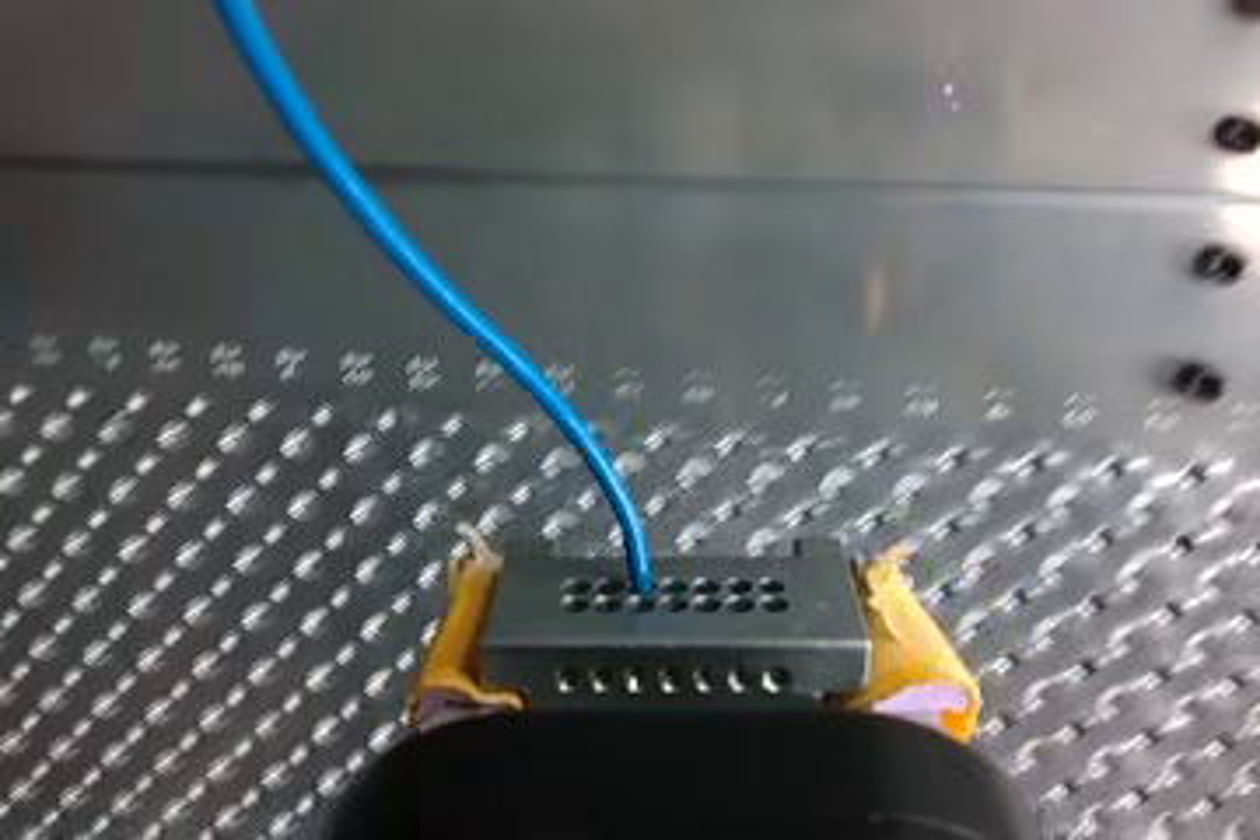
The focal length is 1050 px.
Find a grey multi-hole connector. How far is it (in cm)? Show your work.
Position in the image: (747, 635)
Opposite edges: (488, 623), (862, 623)
Size in pixels = 862 − 488 = 374 px
Real size ≈ 4.4 cm
Depth = focal length × real size / size in pixels = 1050 × 4.4 / 374 = 12.4 cm
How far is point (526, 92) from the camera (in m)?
0.272
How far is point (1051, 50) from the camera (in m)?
0.249
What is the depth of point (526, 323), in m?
0.292
